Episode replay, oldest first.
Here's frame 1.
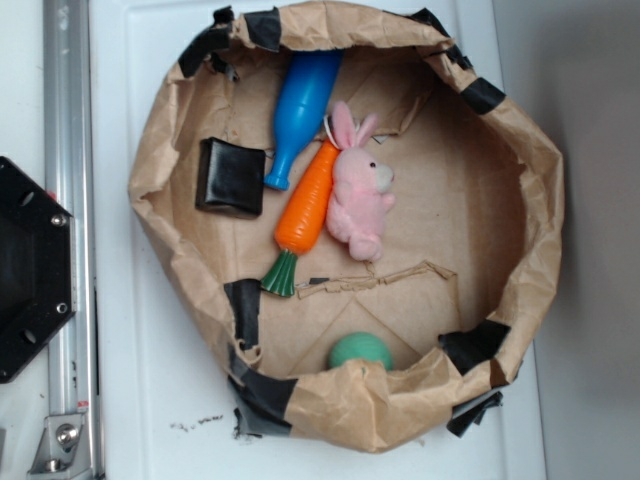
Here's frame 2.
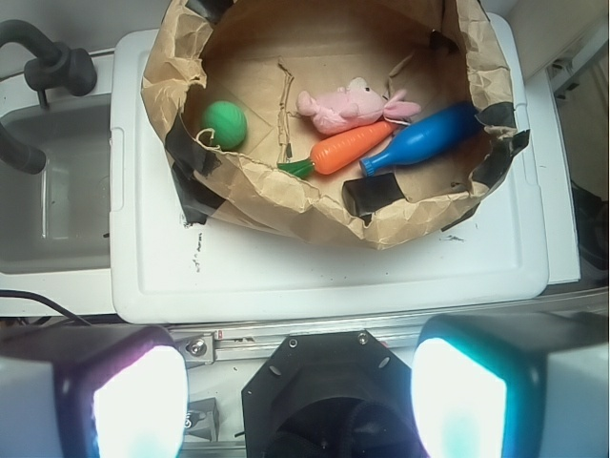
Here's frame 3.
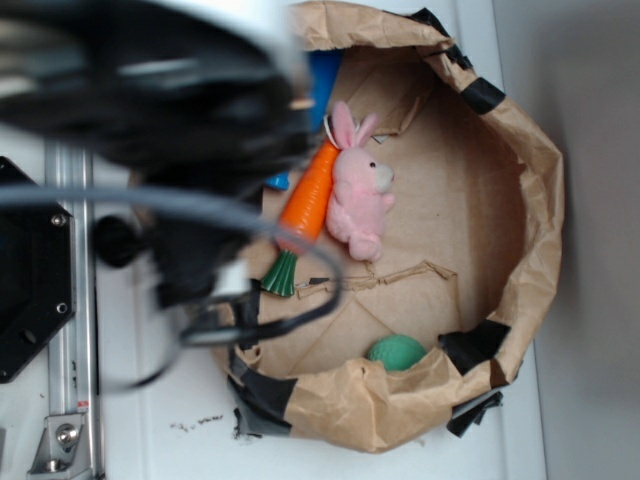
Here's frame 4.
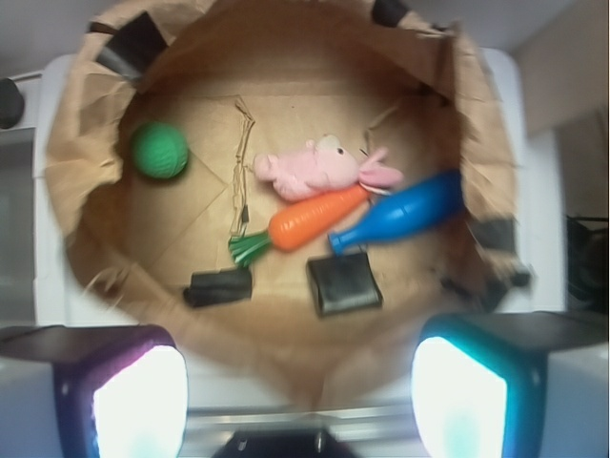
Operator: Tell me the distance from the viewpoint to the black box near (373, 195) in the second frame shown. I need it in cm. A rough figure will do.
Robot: 27
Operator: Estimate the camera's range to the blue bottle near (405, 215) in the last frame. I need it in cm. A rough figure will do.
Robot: 22
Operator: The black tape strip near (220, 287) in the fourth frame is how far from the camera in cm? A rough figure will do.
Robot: 25
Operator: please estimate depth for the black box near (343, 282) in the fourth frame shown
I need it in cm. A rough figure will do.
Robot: 23
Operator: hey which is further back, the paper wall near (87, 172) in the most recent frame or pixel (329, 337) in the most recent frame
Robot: pixel (329, 337) in the most recent frame
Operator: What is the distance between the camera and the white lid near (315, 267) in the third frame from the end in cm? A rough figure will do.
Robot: 29
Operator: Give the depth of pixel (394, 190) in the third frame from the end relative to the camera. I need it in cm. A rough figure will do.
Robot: 27
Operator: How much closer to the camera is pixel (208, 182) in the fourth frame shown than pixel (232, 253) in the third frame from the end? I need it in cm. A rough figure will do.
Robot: 4
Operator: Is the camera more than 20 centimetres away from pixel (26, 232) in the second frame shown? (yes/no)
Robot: yes
